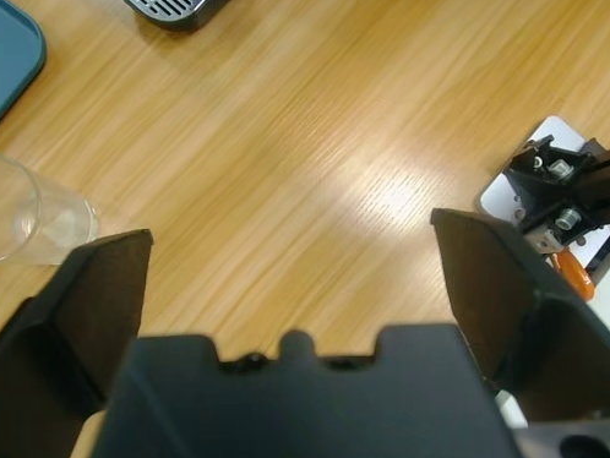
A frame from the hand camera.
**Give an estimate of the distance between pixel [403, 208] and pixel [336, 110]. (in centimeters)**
approx 10.7cm

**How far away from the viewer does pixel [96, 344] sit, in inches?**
It's about 3.2in away.

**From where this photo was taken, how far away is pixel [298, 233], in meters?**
I'd estimate 0.321m.

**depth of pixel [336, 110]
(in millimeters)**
Roughly 338mm from the viewpoint.

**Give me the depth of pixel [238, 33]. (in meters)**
Estimated at 0.340m.

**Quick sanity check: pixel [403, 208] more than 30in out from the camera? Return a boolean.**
false

